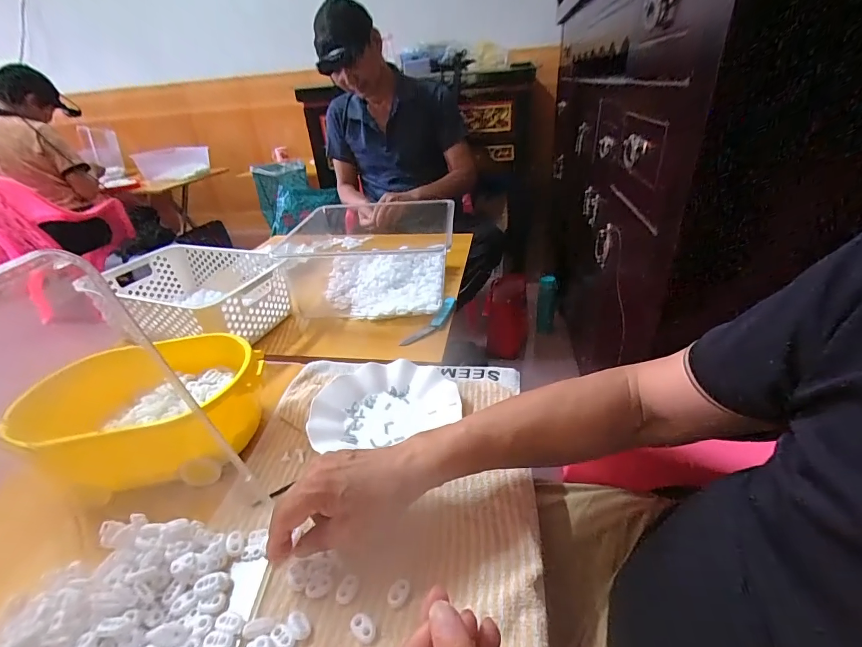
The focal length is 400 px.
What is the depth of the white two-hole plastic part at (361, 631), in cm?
31.2
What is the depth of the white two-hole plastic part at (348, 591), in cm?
33.7
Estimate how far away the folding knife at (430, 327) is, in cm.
70.5
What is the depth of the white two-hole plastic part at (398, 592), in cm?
33.2
